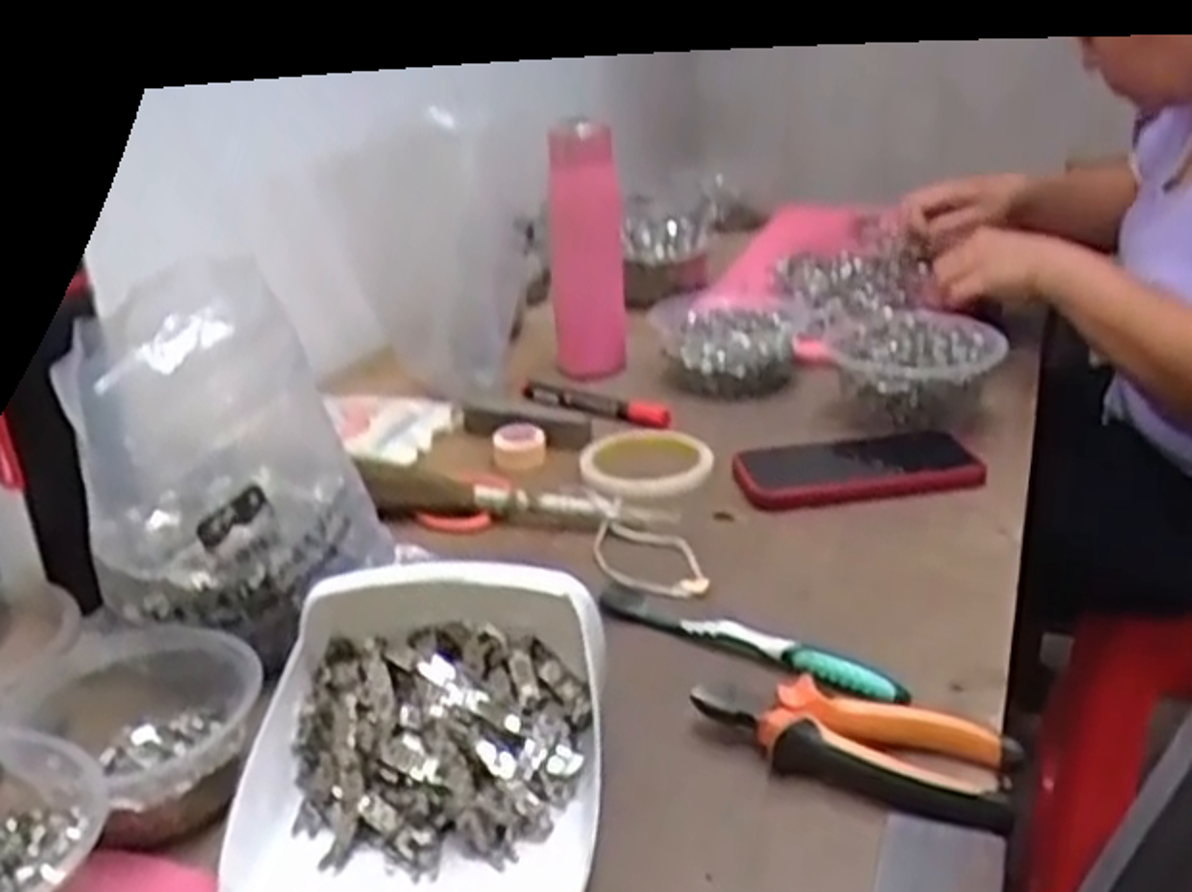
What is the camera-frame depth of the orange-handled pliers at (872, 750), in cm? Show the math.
Opposite edges: (689, 696), (1009, 780)
Actual size parallel to the image plane: about 15.5 cm
Size in pixels = sqrt((1009 - 689)^2 + (780 - 696)^2) = 331 px
Focal length: about 1190 px
Distance = focal length * actual size / size in pixels = 1190 * 15.5 / 331 = 55.7 cm
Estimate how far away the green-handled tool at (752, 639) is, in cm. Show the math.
Opposite edges: (601, 592), (910, 696)
Actual size parallel to the image plane: about 17.7 cm
Size in pixels = sqrt((910 - 601)^2 + (696 - 592)^2) = 326 px
Distance = focal length * actual size / size in pixels = 1190 * 17.7 / 326 = 64.6 cm
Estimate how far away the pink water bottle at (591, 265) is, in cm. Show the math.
Opposite edges: (582, 118), (589, 378)
Actual size parallel to the image plane: about 22.7 cm
Size in pixels = sqrt((589 - 582)^2 + (378 - 118)^2) = 260 px
Distance = focal length * actual size / size in pixels = 1190 * 22.7 / 260 = 103.9 cm
